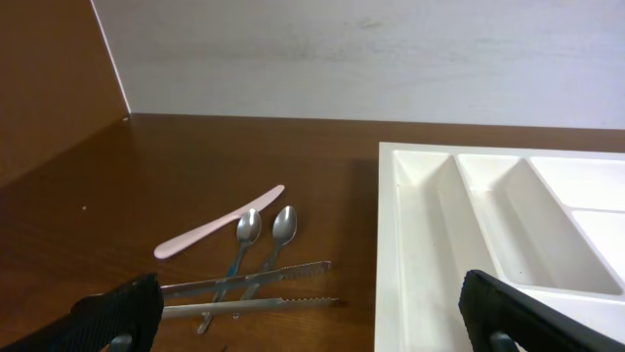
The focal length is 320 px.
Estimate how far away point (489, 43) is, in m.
0.50
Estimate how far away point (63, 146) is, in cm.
56.5
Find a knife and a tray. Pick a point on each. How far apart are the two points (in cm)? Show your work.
Knife: pixel (170, 247), depth ≈ 34.5 cm
Tray: pixel (511, 213), depth ≈ 37.6 cm
Gap across the image ≈ 39.4 cm
Depth gap = 37.6 - 34.5 = 3.1 cm
Straight-line distance = √(gap across the image² + depth gap²) = √(39.4² + 3.1²) = 39.5 cm
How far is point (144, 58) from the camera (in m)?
0.63
